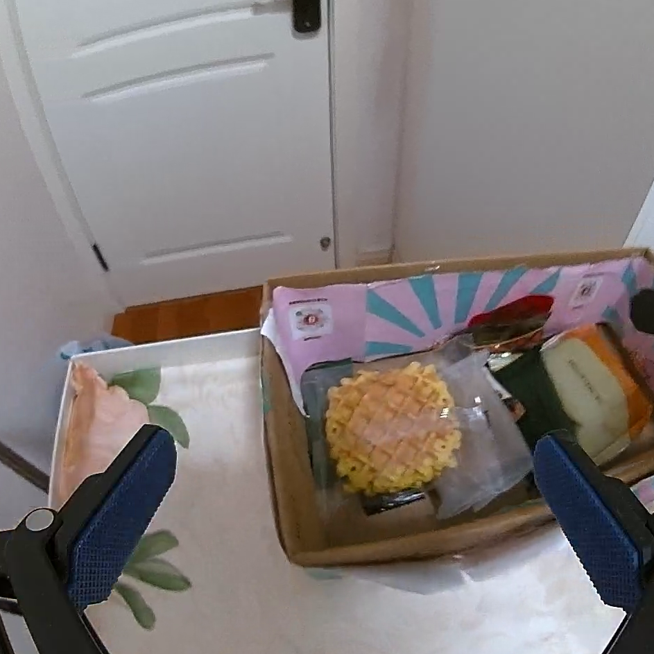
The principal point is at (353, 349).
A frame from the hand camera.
Operator: Hey, could you tell me where the round yellow waffle snack sits relative to the gripper camera? Give me x, y, z in cm, with the axes defined as x right, y down, z forward.
Robot: (2.2, 7.7, 25.1)
